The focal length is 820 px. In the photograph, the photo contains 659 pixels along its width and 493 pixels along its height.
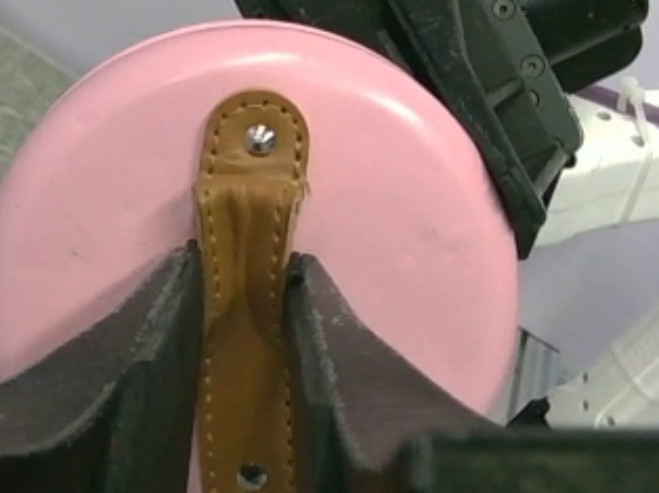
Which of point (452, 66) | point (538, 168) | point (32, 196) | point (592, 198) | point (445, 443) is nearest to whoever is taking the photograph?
point (445, 443)

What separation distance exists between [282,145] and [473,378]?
5.7 centimetres

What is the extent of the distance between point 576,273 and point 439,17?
2.484 ft

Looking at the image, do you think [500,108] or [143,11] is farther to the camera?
[143,11]

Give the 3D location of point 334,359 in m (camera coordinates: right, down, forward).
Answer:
(0.000, 0.013, 0.095)

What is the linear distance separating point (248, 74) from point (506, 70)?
0.337 ft

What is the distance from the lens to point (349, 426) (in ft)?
0.245

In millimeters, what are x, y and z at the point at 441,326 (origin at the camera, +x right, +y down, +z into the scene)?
(20, 14, 154)

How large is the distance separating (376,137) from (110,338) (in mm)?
67

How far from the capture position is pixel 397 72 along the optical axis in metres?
0.156

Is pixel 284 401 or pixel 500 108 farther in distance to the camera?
pixel 500 108

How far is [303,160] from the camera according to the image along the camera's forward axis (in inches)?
5.58

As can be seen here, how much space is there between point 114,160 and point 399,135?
2.01 inches

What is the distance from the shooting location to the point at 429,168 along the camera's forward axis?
150mm

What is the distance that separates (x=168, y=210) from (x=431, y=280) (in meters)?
0.049

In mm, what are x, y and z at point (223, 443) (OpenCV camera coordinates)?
(-19, 34, 146)

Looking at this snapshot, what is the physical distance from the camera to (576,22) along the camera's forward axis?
29.7 cm

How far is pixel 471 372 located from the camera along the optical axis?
0.516ft

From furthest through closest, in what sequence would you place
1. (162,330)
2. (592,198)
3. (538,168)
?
1. (592,198)
2. (538,168)
3. (162,330)

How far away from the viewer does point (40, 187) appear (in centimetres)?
14.1

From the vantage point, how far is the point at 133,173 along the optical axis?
0.469 feet

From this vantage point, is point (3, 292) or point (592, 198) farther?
point (592, 198)

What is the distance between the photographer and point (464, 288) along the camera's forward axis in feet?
0.506
